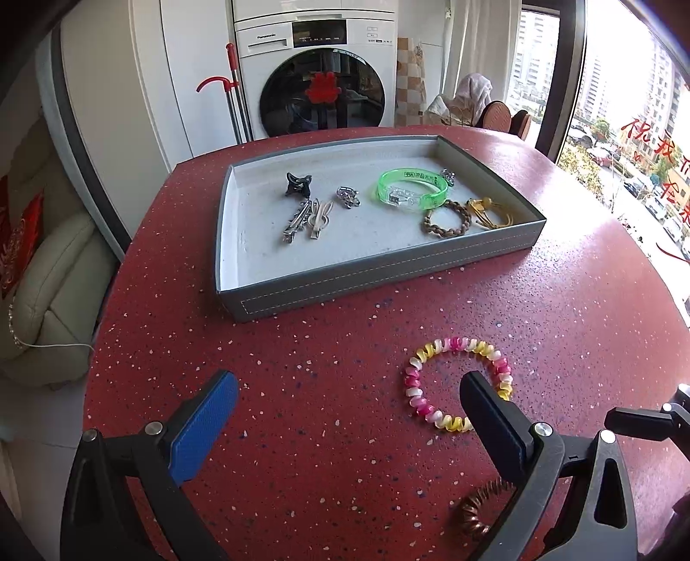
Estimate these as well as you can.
- Is the spot at <250, 310> or is the spot at <262, 174> the farther one from the camera?
- the spot at <262, 174>
- Is the spot at <336, 412> or is the spot at <359, 151> the farther one from the camera?
- the spot at <359, 151>
- Is the spot at <426, 280> or is the spot at <334, 455> the farther one from the camera?
- the spot at <426, 280>
- What's the depth to the spot at <359, 130>?
- 42.1cm
- Straight-line distance, the spot at <426, 280> to the spot at <250, 310>?
- 13.3cm
